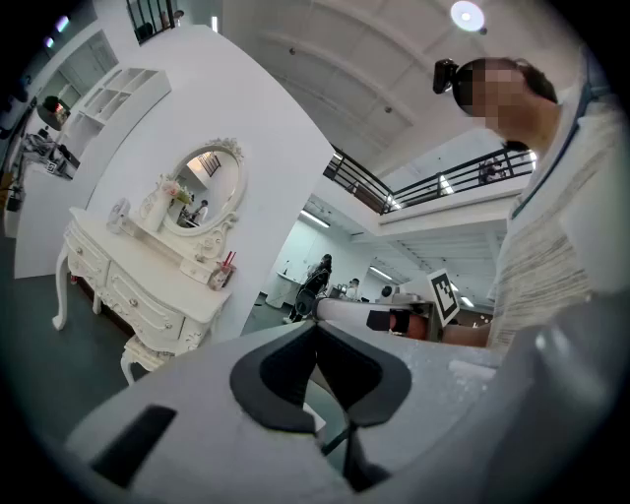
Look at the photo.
If you measured straight from point x=419, y=163 to point x=321, y=317 with a ruler, what would you get, in centimetres? Digits only.
546.1
Need depth of point x=321, y=317 from the camera. I need it in centimetres. Digits only.
13.5
Which of point x=390, y=191 or point x=183, y=192 is the shorter distance from the camera?
point x=183, y=192
